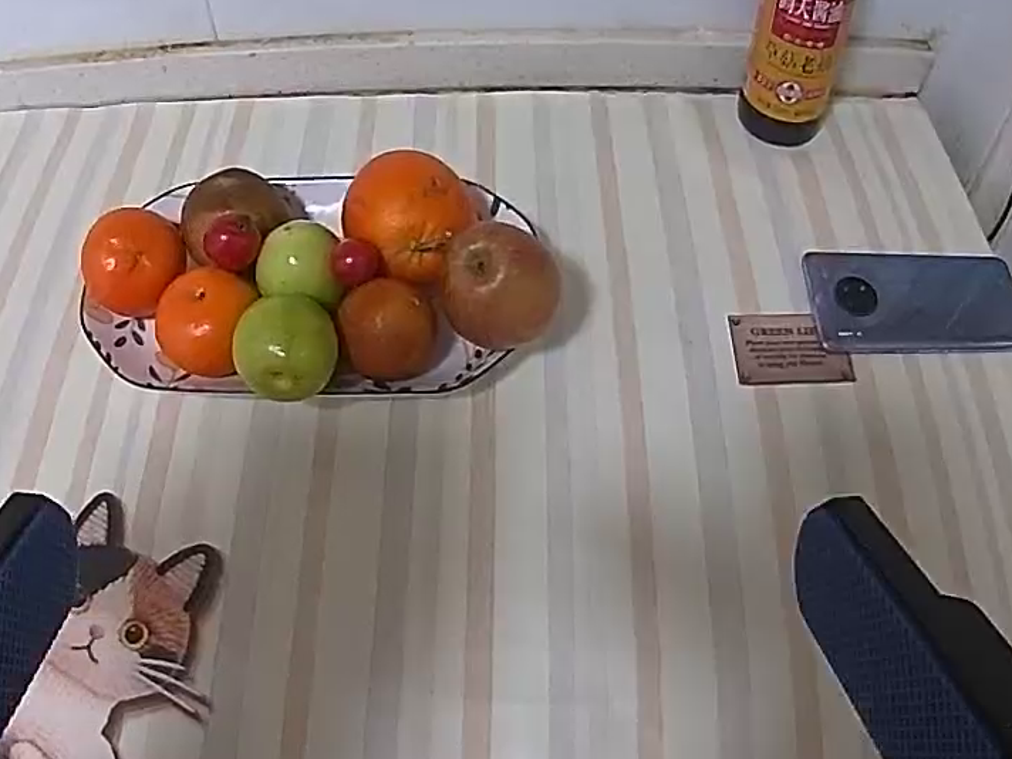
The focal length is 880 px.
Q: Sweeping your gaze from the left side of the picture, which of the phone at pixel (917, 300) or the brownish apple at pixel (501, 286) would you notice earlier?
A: the brownish apple
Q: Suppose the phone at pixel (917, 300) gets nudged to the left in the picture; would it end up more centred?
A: yes
